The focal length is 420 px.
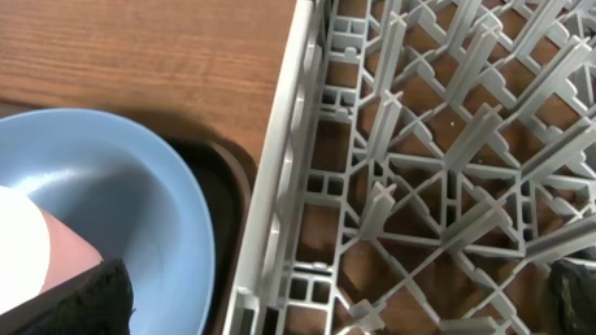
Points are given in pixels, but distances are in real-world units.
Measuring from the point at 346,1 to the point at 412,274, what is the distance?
0.23 metres

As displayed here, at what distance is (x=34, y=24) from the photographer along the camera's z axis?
362 millimetres

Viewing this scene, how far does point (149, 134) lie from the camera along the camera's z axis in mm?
260

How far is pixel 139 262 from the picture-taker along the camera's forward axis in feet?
0.91

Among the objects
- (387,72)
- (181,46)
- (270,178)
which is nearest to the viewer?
(270,178)

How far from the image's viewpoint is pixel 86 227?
11.37 inches

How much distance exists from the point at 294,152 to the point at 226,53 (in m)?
0.15

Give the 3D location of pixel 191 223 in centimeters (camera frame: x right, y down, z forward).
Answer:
(-6.3, 3.4, 26.3)

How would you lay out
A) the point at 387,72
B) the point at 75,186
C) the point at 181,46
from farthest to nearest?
1. the point at 181,46
2. the point at 75,186
3. the point at 387,72

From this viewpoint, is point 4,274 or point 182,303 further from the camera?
point 182,303

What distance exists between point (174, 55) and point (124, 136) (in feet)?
0.33

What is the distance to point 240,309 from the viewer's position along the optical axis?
0.595 feet

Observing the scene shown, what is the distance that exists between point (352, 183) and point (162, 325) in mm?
144

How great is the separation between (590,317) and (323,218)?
21.3 centimetres

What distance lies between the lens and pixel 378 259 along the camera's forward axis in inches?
10.71

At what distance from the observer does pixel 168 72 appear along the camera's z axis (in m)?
0.34

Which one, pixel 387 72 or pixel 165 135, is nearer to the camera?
pixel 387 72

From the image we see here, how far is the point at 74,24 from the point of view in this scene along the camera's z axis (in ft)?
1.18

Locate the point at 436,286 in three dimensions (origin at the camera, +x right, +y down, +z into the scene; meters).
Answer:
(0.088, 0.074, 0.263)

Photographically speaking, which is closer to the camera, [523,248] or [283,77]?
[283,77]

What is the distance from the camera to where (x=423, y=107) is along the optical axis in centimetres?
30.6

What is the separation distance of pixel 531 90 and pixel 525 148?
0.144 ft

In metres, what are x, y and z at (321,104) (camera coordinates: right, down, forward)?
(0.018, -0.046, 0.303)
